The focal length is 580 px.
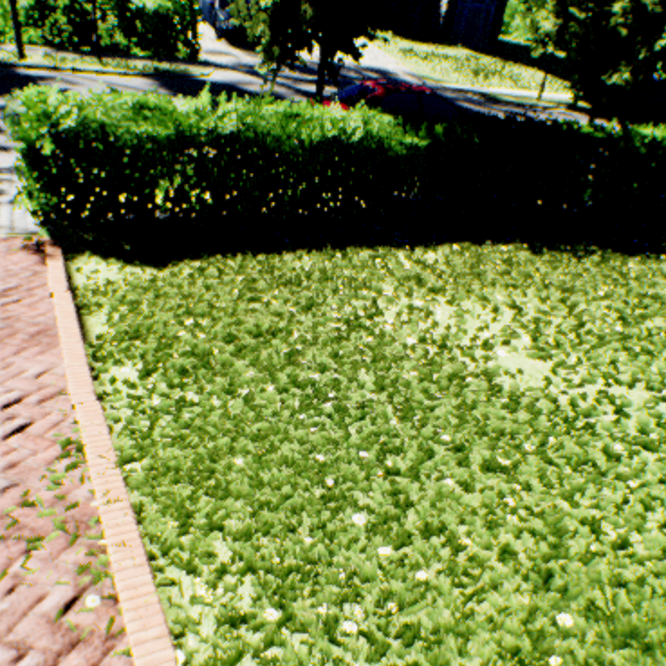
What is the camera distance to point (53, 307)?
6.29m

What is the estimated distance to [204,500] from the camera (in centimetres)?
355

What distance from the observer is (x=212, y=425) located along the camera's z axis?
4381mm

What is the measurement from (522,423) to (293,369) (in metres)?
2.07

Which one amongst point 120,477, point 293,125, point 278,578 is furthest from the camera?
point 293,125

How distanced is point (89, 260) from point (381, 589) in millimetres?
6311

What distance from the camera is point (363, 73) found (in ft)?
88.1

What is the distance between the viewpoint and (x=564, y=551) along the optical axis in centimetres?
336

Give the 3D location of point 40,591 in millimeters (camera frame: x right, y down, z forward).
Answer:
(-1537, 1362, 2868)

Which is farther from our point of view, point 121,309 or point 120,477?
point 121,309

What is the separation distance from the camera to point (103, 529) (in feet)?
10.7

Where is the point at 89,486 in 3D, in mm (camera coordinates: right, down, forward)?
(-1592, 1017, 3668)

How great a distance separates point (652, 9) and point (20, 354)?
1318cm

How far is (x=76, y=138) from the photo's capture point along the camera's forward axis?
303 inches

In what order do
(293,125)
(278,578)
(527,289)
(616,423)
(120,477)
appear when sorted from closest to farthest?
(278,578), (120,477), (616,423), (527,289), (293,125)

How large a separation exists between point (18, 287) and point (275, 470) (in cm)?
450

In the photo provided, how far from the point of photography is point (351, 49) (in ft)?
36.6

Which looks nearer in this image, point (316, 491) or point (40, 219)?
point (316, 491)

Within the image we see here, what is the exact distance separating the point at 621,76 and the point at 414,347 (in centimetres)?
1022

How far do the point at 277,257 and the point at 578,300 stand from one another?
4.08 meters

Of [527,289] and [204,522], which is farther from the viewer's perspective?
[527,289]

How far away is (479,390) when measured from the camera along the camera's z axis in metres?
5.30

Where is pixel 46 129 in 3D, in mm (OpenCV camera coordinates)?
(-3525, -2436, 7538)
